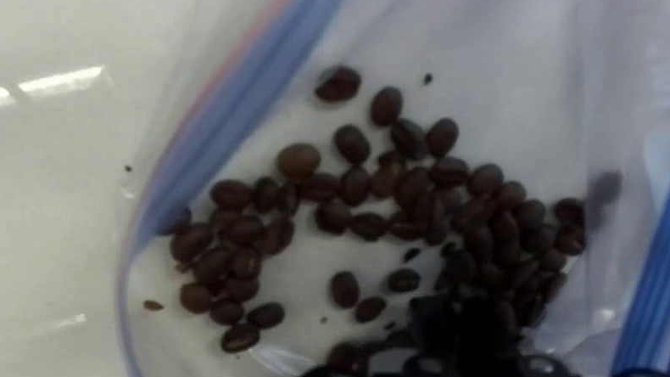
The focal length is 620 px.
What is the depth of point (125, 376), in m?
0.171
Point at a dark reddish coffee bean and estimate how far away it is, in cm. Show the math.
Pixel: (299, 158)
Endpoints: (276, 162), (319, 162)
Size in the image = 319 - 276 = 43 px
Real size ≈ 1.1 cm
Distance = focal length * real size / size in the image = 620 * 1.1 / 43 = 15.9 cm
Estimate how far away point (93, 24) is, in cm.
13.1
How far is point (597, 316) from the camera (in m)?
0.198
